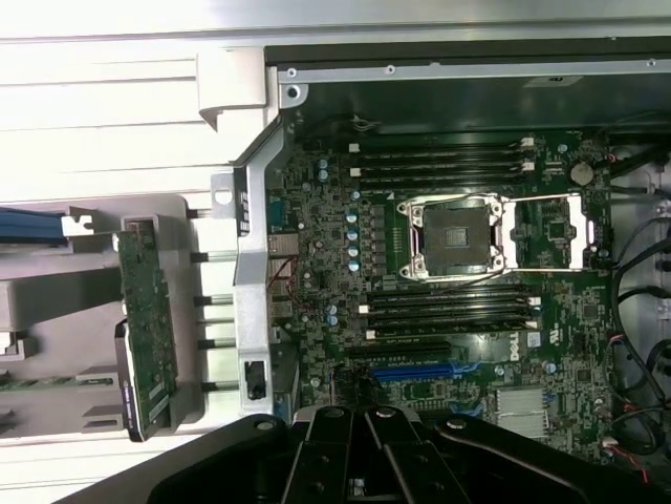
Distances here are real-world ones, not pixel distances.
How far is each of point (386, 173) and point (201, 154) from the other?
16.6 centimetres

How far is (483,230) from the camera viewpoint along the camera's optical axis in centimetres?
35.9

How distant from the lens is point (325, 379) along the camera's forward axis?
0.362 meters

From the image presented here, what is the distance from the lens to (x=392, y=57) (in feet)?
0.676

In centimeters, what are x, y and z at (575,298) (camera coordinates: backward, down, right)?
(-36.7, 3.8, 21.5)

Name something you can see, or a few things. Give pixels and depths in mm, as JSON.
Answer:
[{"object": "open CPU socket", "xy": [460, 237], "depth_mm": 359}, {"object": "motherboard", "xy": [314, 225], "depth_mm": 357}, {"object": "gpu", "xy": [145, 327], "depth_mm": 310}]

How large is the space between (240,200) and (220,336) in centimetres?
19.4

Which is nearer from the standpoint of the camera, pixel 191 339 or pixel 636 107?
pixel 636 107

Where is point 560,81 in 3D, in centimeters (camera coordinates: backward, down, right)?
(-22.7, -9.8, 12.6)

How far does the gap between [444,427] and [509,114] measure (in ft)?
0.894

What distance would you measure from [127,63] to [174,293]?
8.25 inches

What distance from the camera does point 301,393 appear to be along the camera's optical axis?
0.362m

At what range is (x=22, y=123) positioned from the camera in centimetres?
36.6

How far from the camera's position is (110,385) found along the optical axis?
346 mm

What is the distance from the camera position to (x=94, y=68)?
1.196ft

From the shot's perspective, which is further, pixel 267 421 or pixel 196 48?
pixel 196 48

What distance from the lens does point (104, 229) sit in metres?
0.365

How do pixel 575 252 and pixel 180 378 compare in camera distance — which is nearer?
pixel 575 252
